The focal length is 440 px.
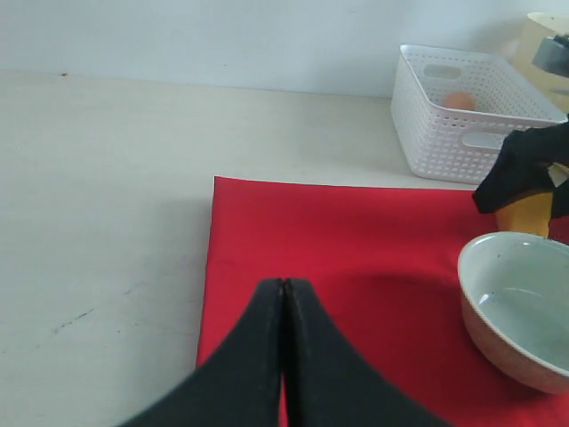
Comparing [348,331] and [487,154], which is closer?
[348,331]

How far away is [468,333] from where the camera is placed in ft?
1.02

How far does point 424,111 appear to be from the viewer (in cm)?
46.7

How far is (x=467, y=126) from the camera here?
0.45 meters

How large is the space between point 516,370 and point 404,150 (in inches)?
12.81

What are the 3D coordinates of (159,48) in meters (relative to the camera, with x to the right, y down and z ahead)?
(-0.176, -0.207, 0.628)

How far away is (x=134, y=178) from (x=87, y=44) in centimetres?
28.3

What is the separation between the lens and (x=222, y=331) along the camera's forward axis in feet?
0.97

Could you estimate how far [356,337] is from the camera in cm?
30.4

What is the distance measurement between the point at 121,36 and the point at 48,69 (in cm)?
12.3

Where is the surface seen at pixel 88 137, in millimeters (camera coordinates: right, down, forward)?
(-225, -65, 510)

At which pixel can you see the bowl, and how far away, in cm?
[520,307], 32.8 cm

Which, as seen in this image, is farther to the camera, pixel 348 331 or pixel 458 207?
pixel 458 207

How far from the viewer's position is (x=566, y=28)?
23.46 inches

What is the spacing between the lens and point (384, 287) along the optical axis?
1.122ft

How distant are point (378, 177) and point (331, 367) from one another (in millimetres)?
436

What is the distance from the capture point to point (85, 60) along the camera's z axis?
2.076ft

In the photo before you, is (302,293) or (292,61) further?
(292,61)
